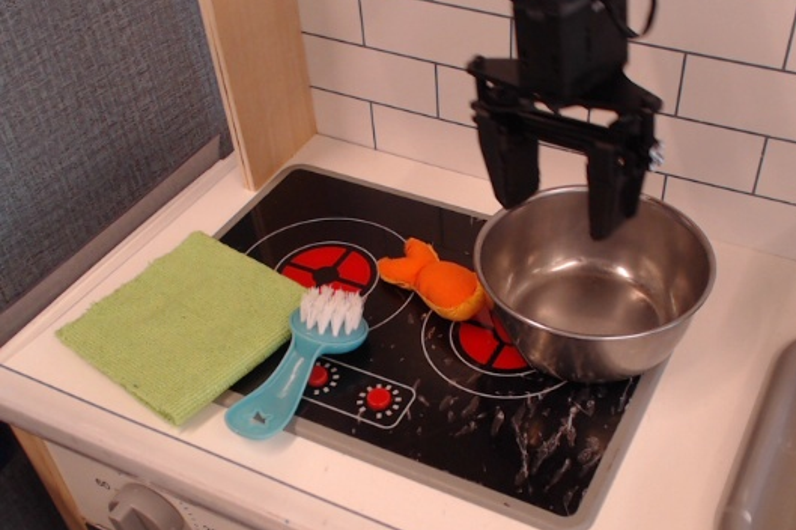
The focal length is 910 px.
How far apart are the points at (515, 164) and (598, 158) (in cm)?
6.5
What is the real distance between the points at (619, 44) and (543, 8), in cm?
4.7
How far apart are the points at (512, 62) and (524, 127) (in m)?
0.031
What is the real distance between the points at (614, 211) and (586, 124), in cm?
4.1
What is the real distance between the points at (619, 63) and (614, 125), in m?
0.039
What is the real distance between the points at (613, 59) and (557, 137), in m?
0.041
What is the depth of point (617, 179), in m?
0.392
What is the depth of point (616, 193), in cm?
39.6
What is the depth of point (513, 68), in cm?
42.1
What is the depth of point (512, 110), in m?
0.428
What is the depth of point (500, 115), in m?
0.425
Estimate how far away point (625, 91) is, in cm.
38.7
